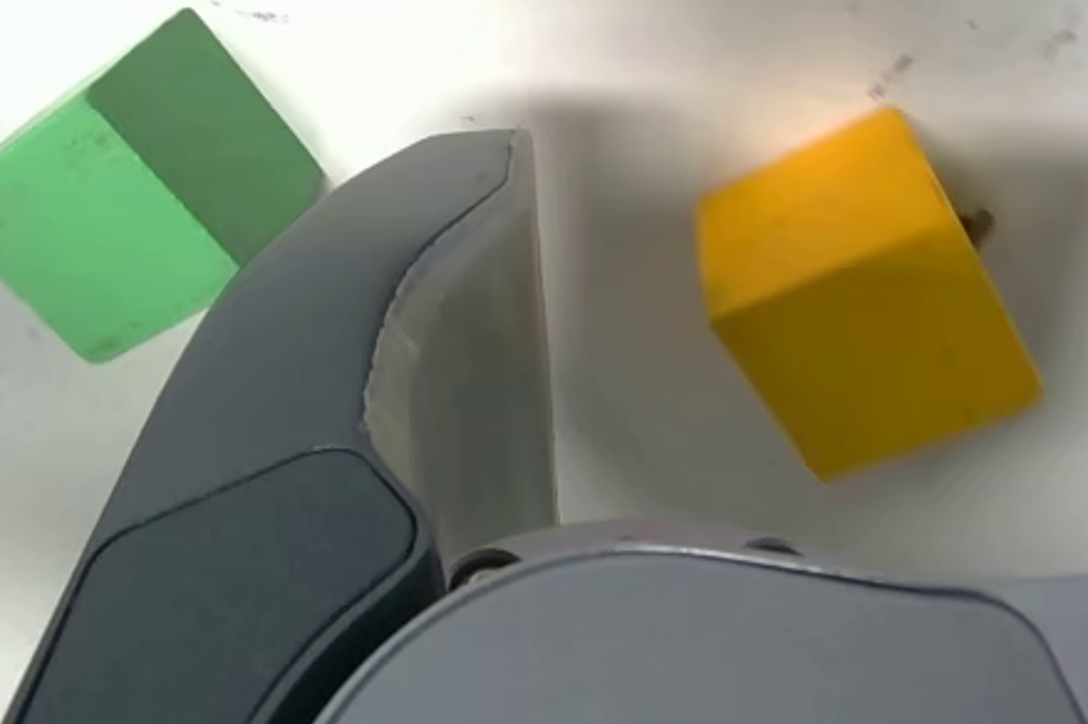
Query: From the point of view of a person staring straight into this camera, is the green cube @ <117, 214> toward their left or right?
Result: Right
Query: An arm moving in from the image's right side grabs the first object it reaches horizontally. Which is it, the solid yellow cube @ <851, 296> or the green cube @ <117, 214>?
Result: The solid yellow cube
